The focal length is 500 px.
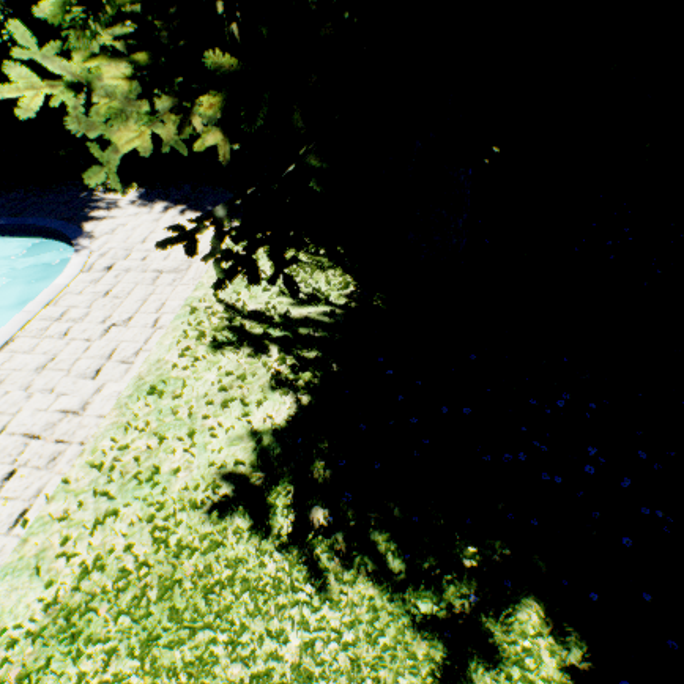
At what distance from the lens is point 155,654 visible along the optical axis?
4125 millimetres

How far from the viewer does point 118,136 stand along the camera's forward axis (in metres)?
5.84

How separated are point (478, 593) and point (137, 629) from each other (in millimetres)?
2835

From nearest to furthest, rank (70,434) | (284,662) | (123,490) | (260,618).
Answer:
(284,662)
(260,618)
(123,490)
(70,434)

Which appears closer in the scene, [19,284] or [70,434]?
[70,434]

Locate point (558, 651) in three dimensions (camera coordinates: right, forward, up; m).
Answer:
(1.62, 4.22, -2.32)

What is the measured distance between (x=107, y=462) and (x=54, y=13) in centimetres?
472

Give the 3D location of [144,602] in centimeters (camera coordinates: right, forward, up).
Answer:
(-172, 448, -221)

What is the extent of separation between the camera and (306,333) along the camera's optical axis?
23.8 ft

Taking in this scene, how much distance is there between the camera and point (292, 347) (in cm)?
710

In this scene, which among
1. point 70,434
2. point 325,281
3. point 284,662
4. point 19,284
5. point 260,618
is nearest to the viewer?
point 284,662

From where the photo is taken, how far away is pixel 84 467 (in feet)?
18.4

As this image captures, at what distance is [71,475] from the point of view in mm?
5531

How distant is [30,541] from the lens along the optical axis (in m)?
4.95

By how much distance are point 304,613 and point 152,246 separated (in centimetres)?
750

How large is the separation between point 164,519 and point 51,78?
1804 centimetres

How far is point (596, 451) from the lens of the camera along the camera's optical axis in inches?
222

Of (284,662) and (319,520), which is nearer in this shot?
(284,662)

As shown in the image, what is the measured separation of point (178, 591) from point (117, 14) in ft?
18.6

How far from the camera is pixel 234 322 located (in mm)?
7565

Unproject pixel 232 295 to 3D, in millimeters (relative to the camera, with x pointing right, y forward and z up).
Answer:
(-1840, 8178, 794)

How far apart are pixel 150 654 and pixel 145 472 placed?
71.8 inches
